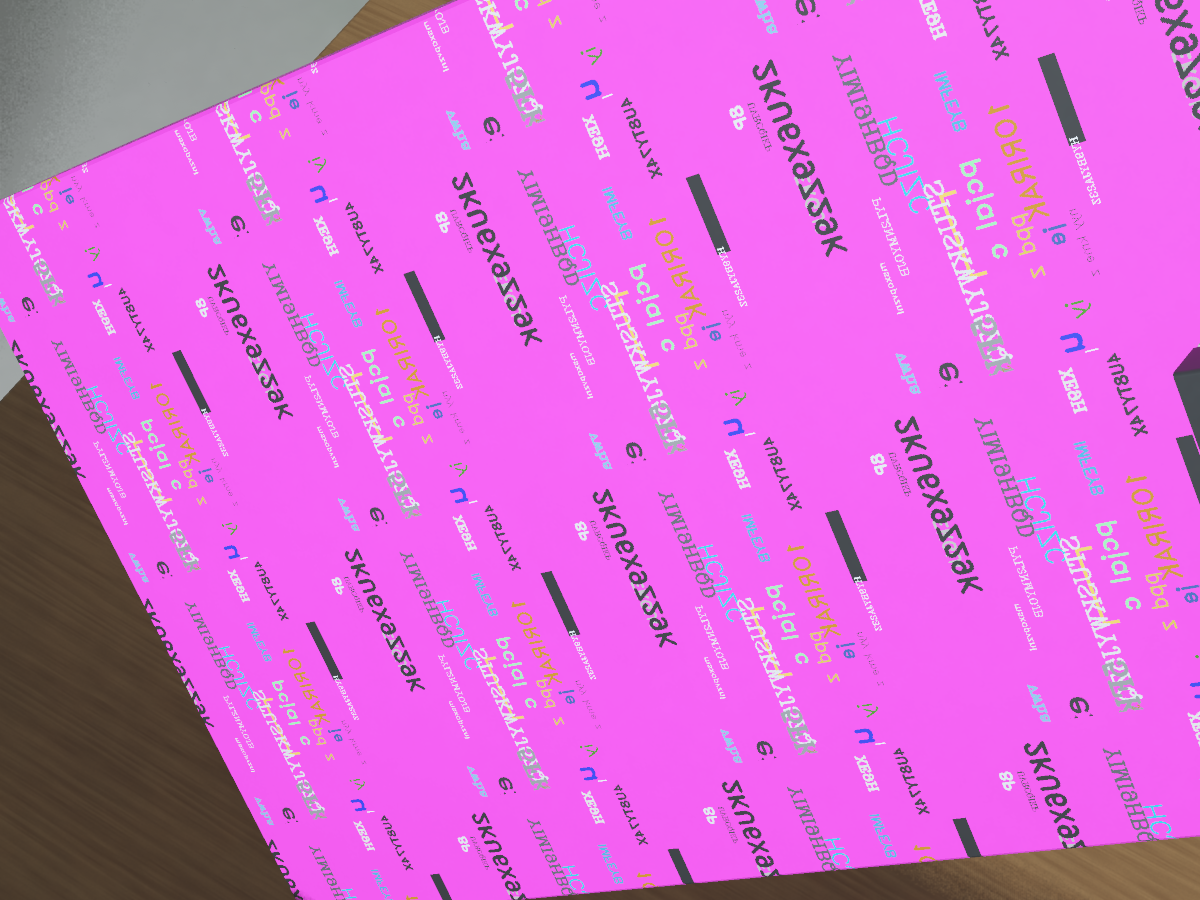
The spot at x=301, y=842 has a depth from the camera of 47 centimeters.
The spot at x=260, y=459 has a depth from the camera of 42 centimeters.
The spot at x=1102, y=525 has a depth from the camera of 34 centimeters.
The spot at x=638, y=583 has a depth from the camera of 39 centimeters.
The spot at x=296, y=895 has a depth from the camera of 48 centimeters.
